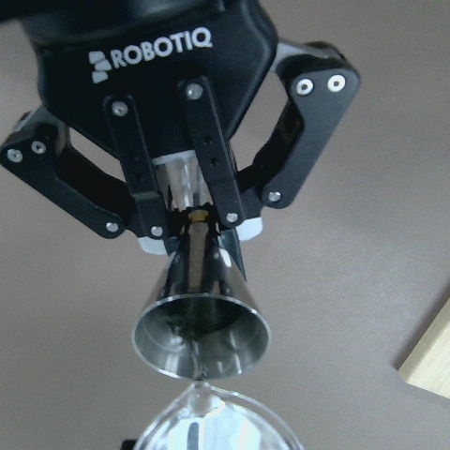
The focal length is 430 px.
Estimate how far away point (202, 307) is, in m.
0.166
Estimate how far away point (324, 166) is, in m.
0.358
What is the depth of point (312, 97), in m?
0.139
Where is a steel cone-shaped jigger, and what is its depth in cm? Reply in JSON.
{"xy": [201, 328], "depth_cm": 17.2}
